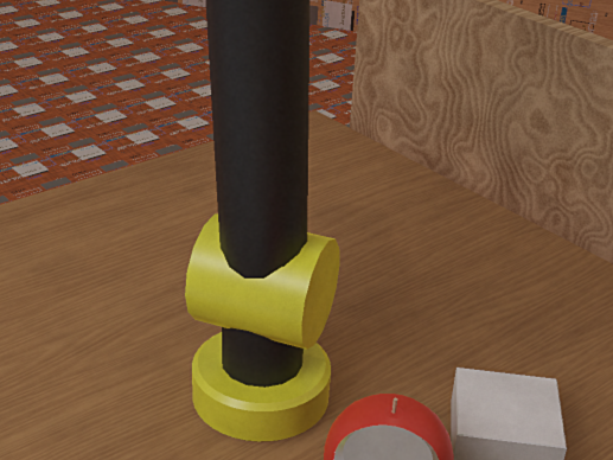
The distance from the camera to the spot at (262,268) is 633 millimetres.
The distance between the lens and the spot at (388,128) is 1207 millimetres.
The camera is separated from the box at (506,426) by 668 millimetres.
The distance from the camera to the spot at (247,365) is 679 millimetres.
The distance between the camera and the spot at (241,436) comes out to 685 millimetres.
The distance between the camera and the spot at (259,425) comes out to 677 millimetres.
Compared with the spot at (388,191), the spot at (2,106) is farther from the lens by 1680 millimetres.
